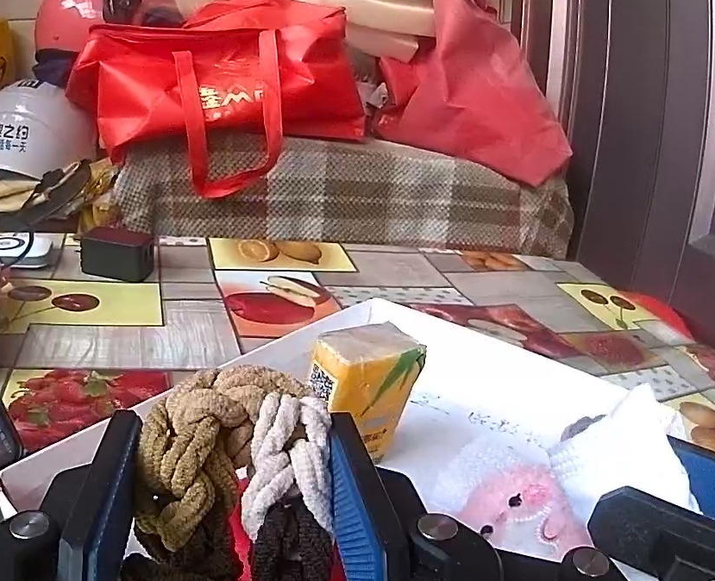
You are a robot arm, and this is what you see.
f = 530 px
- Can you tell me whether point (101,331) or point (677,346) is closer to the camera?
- Point (101,331)
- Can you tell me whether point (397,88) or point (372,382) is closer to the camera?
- Point (372,382)
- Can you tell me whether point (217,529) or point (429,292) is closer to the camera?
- Point (217,529)
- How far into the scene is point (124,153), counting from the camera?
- About 25.6 in
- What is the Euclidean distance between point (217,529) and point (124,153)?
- About 26.2 in
